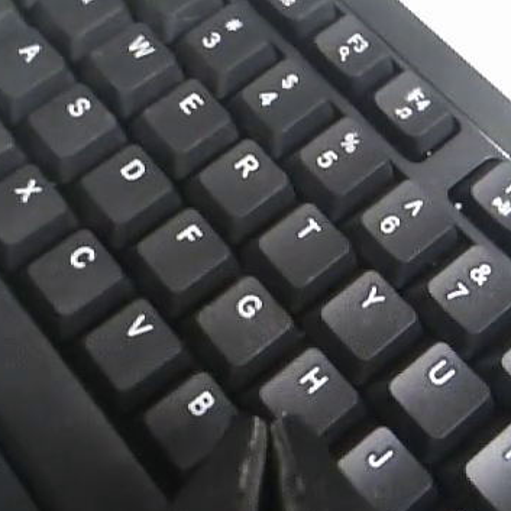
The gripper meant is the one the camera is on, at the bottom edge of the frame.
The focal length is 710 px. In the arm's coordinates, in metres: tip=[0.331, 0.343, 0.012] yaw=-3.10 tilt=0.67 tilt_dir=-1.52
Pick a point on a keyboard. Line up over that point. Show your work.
Keyboard: at (109, 219)
Where the gripper would land: (267, 507)
Error right in the picture ≈ -0.032 m
Error up in the picture ≈ 0.054 m
Picture right, in the arm's axes = (cos(yaw), sin(yaw)) = (cos(-3.10), sin(-3.10)) = (-0.999, -0.042)
Picture up, in the arm's axes = (-sin(yaw), cos(yaw)) = (0.042, -0.999)
Move = error right * picture right + error up * picture up = -0.032 * (-0.999, -0.042) + 0.054 * (0.042, -0.999) = (0.034, -0.053) m
Target = tip + move = (0.331, 0.343) + (0.034, -0.053) = (0.365, 0.290) m
Distance to move = sqrt(0.034^2 + (-0.053)^2) = 0.063 m
Lined up to begin with (within 0.02 m)? 0.063 >= 0.02, so no
